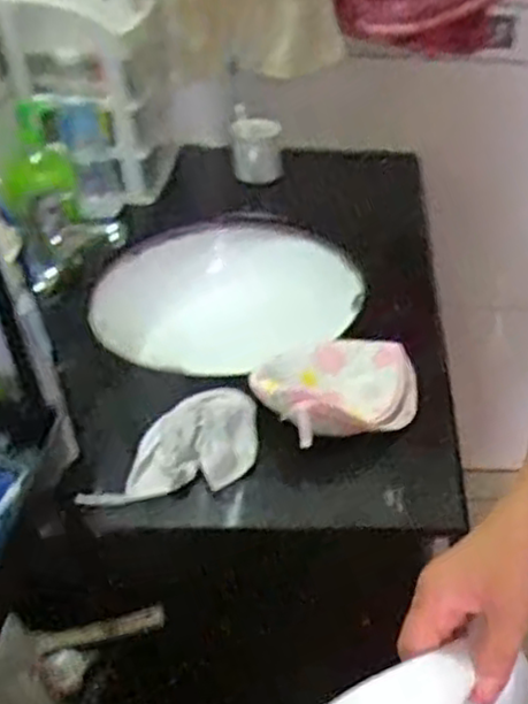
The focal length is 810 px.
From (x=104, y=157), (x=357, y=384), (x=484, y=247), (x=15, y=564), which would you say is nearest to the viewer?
(x=15, y=564)

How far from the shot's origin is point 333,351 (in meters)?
1.002

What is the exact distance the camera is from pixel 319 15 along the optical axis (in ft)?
4.518

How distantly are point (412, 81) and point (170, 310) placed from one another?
23.49 inches

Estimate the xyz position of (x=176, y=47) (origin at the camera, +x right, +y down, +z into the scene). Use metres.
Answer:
(-0.117, -0.438, 1.409)

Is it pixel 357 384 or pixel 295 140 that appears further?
pixel 295 140

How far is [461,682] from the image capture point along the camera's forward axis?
0.398 metres

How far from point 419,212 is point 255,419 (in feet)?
2.810

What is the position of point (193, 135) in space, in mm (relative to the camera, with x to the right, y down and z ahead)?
(-109, -361, 1602)

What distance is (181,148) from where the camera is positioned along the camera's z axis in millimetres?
1615

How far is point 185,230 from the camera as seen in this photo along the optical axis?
1.385 meters

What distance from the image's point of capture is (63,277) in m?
1.216

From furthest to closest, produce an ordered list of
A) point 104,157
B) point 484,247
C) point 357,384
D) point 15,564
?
point 484,247
point 104,157
point 357,384
point 15,564

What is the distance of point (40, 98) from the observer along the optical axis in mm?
1398

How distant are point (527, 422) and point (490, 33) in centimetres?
75.3

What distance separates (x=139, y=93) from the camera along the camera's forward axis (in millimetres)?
1396

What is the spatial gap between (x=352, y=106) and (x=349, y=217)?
0.182 m

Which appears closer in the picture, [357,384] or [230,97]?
[357,384]

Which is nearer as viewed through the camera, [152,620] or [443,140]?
[152,620]

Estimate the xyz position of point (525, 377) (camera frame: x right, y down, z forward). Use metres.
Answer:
(0.552, 0.052, 1.686)

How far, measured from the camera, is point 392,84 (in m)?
1.498

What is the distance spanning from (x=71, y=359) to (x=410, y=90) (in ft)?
2.476

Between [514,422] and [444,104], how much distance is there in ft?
2.090
